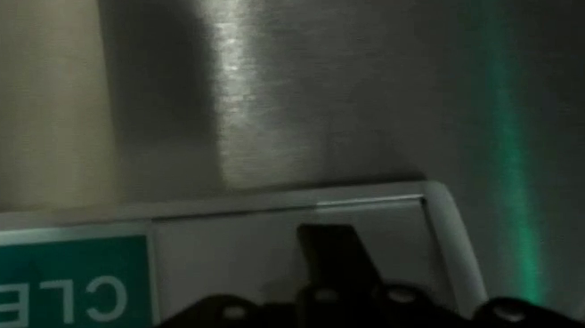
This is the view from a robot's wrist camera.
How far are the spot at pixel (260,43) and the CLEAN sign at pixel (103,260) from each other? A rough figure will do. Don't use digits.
Ten centimetres.
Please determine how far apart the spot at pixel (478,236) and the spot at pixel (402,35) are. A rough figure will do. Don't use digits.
Eight centimetres.
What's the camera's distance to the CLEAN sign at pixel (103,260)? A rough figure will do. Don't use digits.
Seventeen centimetres.
